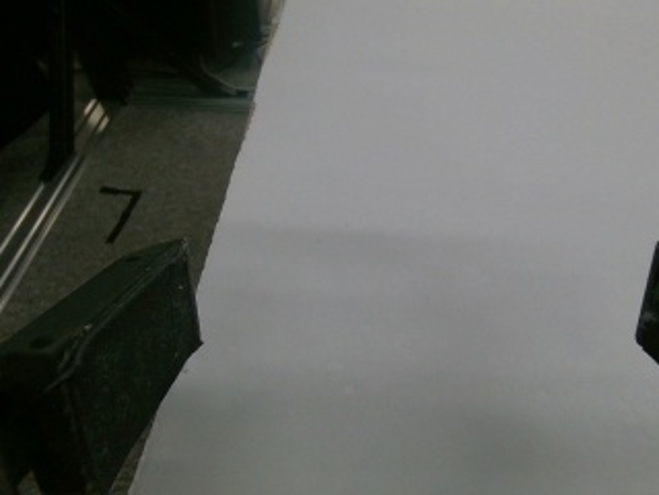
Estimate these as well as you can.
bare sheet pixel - 509,155
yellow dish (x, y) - No yellow dish in view
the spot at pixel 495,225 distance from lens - 0.172 m
